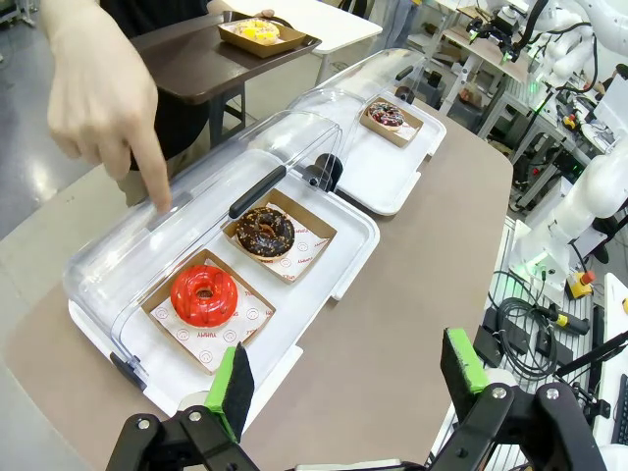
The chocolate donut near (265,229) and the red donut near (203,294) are 16.2 cm apart.
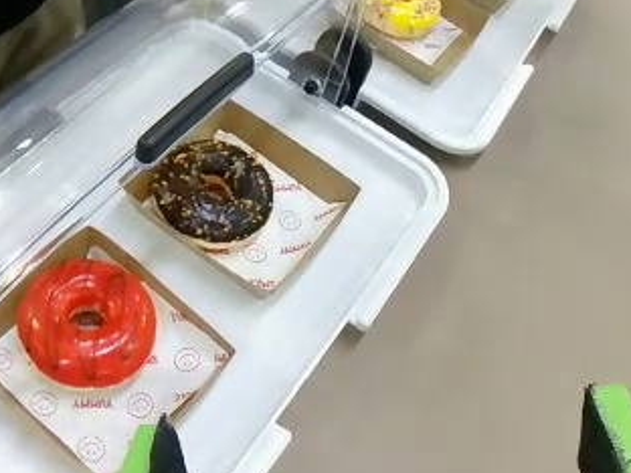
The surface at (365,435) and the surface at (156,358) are 17.1 cm apart.
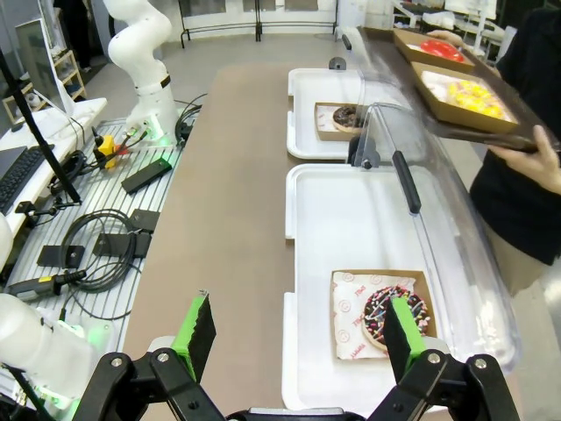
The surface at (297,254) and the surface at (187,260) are 18.4 cm apart.
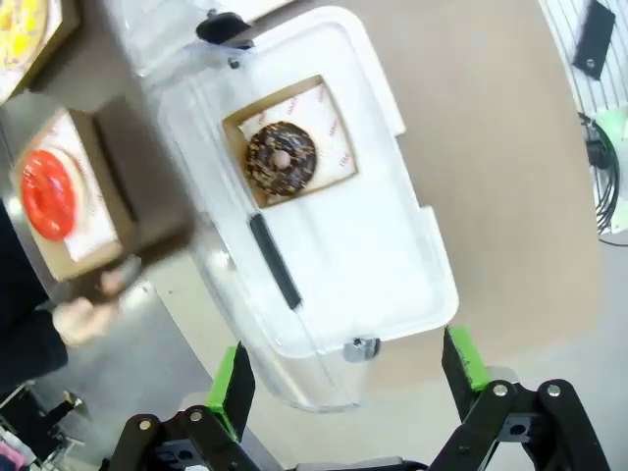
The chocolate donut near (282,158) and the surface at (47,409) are 402.7 cm apart.
